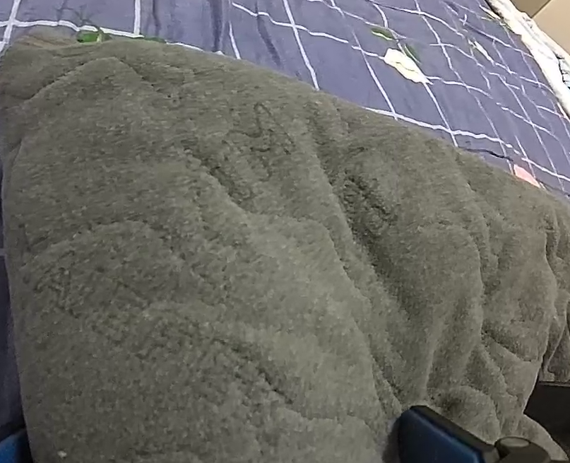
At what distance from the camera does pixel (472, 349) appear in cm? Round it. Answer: 16 centimetres
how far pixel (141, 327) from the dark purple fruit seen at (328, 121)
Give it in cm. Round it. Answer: Not in view
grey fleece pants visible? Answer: Yes
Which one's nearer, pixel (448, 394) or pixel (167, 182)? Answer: Pixel (167, 182)
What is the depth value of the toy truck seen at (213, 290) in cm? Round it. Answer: Not found
